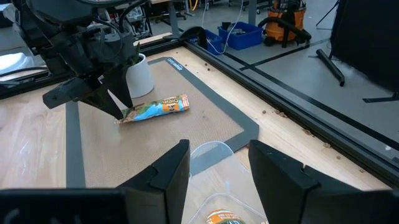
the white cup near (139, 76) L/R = Left
